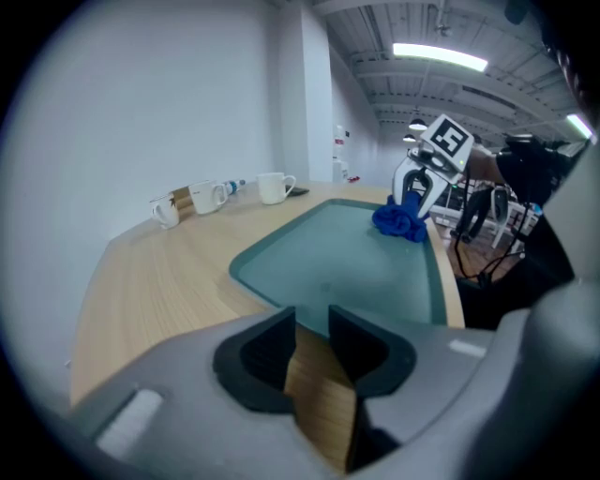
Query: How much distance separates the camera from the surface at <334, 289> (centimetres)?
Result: I'd say 14.5 cm.
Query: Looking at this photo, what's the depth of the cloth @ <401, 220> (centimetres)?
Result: Maybe 19.9 cm.
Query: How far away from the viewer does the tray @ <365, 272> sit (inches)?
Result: Estimated at 6.4 in.
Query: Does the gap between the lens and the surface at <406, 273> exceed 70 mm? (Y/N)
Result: Y.
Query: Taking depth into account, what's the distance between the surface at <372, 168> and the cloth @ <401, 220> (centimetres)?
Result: That's roughly 452.9 cm.
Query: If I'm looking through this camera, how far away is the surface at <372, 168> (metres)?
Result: I'd say 3.724 m.
